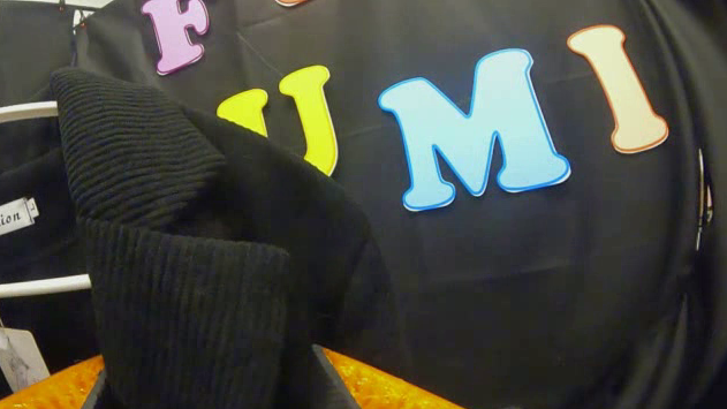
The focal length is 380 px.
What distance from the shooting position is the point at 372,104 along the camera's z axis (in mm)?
768

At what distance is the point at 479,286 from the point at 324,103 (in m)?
0.55

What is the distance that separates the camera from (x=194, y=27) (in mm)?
859

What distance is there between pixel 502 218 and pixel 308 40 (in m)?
0.61

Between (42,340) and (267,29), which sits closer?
(42,340)

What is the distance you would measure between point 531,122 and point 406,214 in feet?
1.13

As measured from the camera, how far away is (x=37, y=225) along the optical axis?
0.12 metres

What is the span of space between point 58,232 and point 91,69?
1.14m

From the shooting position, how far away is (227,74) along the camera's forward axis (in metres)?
0.85

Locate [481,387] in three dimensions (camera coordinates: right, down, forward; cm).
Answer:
(31.8, 45.6, 73.0)

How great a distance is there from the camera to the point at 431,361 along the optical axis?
757 mm

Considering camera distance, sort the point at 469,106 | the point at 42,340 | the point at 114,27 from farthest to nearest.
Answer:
the point at 114,27
the point at 469,106
the point at 42,340

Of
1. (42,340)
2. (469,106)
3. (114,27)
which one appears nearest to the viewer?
(42,340)

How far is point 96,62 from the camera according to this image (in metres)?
0.87

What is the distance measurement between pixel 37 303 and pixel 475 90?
0.77m

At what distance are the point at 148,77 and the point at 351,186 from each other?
710mm

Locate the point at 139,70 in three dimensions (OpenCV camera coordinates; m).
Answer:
(-0.636, -0.471, 0.892)

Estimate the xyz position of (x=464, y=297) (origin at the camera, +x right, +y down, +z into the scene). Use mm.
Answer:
(227, 212, 739)

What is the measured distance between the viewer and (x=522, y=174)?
2.270 ft

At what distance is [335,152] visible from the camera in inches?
31.35

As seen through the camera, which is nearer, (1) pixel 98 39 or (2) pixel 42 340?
(2) pixel 42 340

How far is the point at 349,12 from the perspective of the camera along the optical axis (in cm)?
75.8

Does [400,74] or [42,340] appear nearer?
[42,340]
